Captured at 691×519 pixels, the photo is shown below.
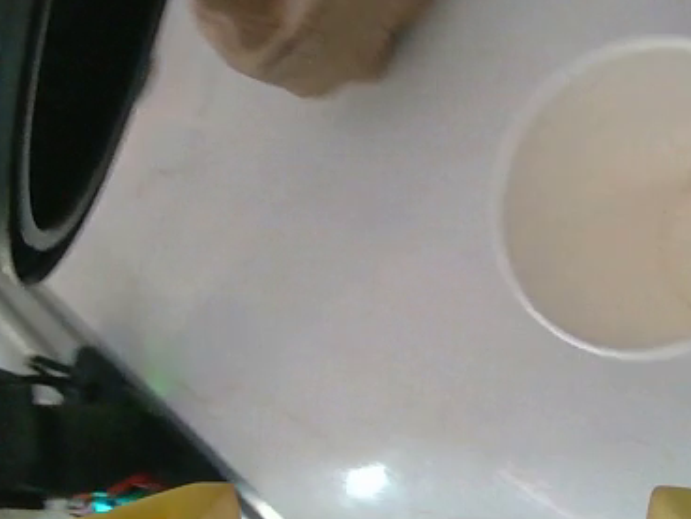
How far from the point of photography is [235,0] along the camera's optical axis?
0.408 meters

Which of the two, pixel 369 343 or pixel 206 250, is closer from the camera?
pixel 369 343

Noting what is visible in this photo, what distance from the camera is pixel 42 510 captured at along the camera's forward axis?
1.534ft

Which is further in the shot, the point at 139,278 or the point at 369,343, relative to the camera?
the point at 139,278

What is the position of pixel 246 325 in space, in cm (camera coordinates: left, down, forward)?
(6.1, 4.1, 47.3)

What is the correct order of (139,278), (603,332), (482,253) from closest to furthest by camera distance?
(603,332), (482,253), (139,278)

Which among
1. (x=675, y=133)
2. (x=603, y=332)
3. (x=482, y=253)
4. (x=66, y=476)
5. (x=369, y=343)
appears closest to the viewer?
(x=603, y=332)

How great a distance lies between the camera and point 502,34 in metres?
0.359

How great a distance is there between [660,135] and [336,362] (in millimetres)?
222

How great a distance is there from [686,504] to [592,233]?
18.2 centimetres

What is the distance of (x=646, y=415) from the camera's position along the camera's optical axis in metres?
0.286

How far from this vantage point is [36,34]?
0.251ft

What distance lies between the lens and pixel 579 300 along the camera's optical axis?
220 mm

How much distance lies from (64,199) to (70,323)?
550mm

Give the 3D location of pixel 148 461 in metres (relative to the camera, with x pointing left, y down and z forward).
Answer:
(0.130, 0.136, 0.512)

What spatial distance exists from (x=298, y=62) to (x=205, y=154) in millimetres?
193

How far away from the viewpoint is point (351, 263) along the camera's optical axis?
16.32 inches

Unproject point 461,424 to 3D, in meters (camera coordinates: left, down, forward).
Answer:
(-0.056, 0.079, 0.349)

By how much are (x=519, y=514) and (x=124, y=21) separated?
0.890ft

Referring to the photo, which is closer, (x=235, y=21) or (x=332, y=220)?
(x=235, y=21)

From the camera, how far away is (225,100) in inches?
20.41

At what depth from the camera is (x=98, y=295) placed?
0.608 m

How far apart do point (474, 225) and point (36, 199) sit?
0.888 feet
